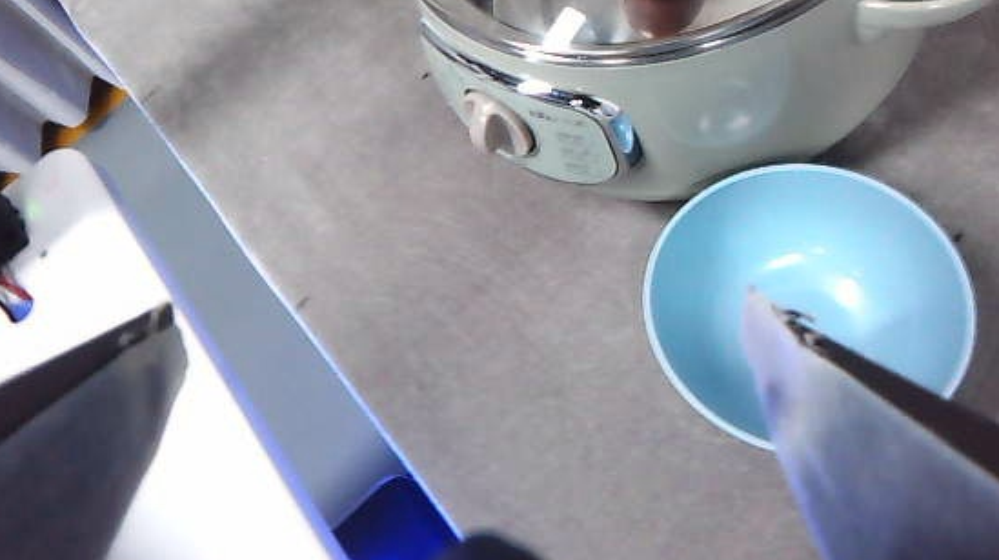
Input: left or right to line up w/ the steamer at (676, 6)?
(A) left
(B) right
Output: (B) right
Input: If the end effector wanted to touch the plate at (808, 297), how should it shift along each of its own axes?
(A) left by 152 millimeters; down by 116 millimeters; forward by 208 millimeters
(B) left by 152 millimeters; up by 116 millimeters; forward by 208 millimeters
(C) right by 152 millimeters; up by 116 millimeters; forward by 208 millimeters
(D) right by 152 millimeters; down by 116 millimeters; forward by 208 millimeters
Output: (D) right by 152 millimeters; down by 116 millimeters; forward by 208 millimeters
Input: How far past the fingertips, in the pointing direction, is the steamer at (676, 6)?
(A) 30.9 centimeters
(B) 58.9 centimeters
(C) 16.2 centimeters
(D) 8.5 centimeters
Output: (A) 30.9 centimeters
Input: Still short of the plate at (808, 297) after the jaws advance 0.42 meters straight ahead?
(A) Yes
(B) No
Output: (B) No
